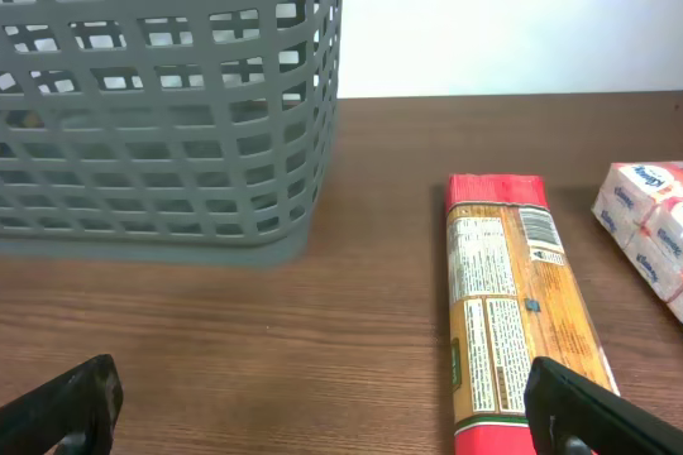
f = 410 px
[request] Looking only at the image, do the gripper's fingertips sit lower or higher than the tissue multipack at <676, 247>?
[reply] lower
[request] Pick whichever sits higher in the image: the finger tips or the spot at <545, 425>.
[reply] the finger tips
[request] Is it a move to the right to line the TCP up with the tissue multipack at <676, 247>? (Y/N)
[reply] Y
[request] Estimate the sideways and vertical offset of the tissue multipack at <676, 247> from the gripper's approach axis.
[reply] right 23.4 cm, then down 5.4 cm
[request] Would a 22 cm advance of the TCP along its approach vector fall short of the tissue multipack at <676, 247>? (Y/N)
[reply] N
